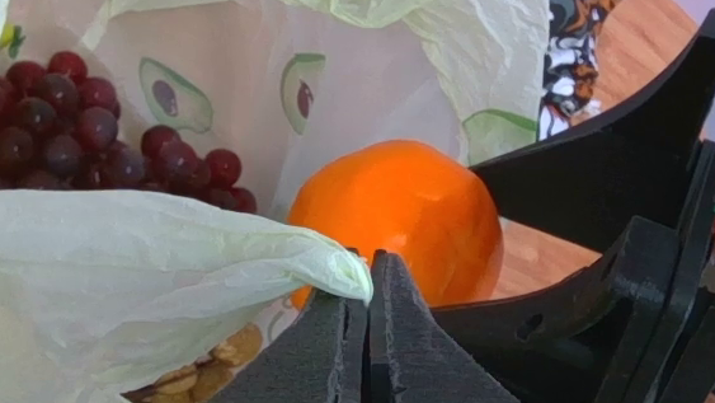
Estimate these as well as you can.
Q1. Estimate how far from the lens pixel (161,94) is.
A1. 462 millimeters

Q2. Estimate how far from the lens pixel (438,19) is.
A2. 348 millimeters

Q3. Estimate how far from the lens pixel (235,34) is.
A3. 511 millimeters

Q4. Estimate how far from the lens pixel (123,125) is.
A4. 438 millimeters

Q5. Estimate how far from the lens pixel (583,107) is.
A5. 761 millimeters

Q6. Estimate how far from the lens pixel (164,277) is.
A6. 163 millimeters

